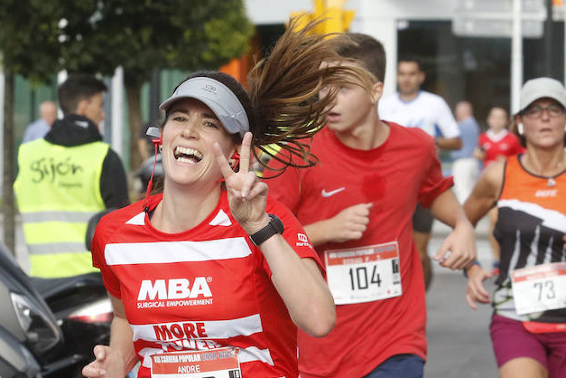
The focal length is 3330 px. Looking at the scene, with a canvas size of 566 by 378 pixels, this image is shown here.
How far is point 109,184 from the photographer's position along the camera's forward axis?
54.5 feet

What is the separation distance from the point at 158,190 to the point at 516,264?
4771mm

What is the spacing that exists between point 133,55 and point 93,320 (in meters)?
27.4

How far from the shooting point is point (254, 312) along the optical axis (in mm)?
7411

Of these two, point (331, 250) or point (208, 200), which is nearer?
point (208, 200)

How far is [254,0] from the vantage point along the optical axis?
7574cm

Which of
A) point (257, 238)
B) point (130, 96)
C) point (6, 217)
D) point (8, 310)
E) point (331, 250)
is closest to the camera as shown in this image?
point (257, 238)

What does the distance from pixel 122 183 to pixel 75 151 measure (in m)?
0.28

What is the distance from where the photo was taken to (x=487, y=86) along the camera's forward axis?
7167cm

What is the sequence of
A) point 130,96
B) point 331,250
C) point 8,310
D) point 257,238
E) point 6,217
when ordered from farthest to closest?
1. point 130,96
2. point 6,217
3. point 8,310
4. point 331,250
5. point 257,238

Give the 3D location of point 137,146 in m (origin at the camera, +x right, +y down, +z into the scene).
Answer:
(-2.61, -0.75, 59.74)

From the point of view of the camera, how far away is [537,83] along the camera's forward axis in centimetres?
1299

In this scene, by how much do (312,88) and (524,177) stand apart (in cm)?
508

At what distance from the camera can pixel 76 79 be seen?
18.1 m

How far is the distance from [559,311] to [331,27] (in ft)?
76.4

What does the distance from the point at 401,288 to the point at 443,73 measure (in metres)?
61.1

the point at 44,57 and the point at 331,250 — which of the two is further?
the point at 44,57

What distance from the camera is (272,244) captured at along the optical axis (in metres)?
7.27

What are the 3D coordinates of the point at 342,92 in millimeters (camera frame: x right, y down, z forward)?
(195, -315, 10918)

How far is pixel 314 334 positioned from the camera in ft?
24.3

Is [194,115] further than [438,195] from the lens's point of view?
No

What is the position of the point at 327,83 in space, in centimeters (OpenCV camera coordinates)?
(11, -26, 820)

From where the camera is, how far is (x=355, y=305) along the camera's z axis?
1086cm
